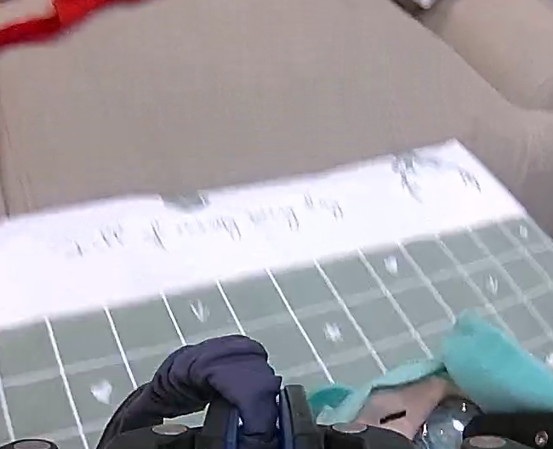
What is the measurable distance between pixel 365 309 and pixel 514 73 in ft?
1.96

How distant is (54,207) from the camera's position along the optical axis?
1.825ft

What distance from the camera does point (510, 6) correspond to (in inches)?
39.99

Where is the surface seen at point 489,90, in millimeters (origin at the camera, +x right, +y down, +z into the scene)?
(321, -203, 908)

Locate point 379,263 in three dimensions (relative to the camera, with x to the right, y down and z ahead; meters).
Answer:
(0.094, 0.035, 0.574)

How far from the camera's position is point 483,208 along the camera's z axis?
2.209ft

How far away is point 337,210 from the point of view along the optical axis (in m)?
0.62

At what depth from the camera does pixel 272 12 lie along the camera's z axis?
883 millimetres

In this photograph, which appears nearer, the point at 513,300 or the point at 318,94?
the point at 513,300

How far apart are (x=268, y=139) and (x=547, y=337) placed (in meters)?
0.35

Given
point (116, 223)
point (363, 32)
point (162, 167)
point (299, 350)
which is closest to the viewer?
point (299, 350)

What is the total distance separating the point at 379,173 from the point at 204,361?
562mm

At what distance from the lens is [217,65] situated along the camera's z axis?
751 millimetres

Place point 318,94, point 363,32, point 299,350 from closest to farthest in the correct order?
point 299,350
point 318,94
point 363,32

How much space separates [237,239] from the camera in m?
0.56

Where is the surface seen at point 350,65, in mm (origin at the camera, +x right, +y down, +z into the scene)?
(100, -214, 836)

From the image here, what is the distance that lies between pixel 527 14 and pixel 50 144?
2.690 ft

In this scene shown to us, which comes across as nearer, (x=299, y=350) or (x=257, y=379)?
(x=257, y=379)

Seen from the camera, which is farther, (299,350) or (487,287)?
(487,287)

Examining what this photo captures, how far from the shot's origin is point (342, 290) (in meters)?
0.54

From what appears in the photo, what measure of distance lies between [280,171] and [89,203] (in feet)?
0.65

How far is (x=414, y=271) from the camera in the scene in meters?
0.58

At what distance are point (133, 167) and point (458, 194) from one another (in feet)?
1.14
